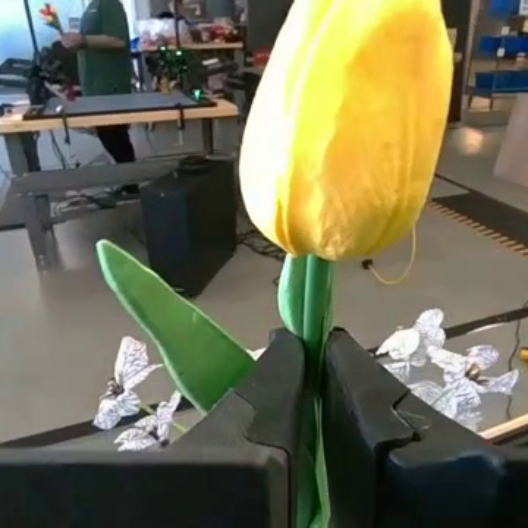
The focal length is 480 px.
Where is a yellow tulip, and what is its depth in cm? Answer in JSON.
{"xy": [348, 116], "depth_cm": 8.7}
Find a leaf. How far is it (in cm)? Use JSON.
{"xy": [207, 360], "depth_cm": 11.2}
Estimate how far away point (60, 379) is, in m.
1.888
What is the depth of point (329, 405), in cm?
8.3
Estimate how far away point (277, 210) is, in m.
0.096
